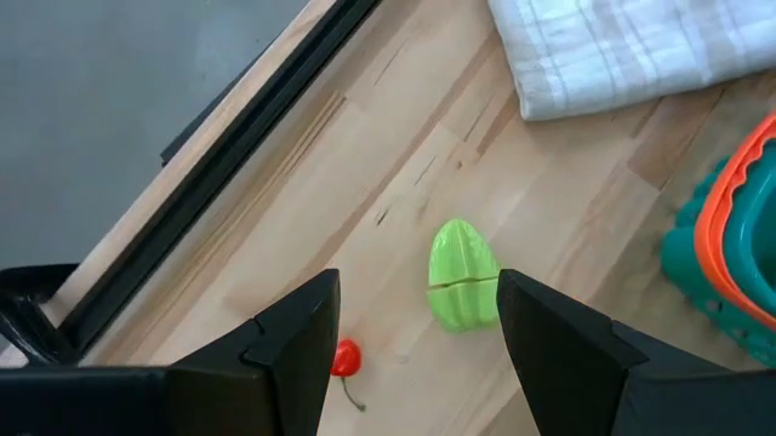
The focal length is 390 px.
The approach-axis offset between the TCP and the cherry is 0.13 meters.
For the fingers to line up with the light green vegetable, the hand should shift 0.04 meters to the right.
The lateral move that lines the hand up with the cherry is 0.04 meters to the left.
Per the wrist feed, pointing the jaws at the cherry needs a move down.
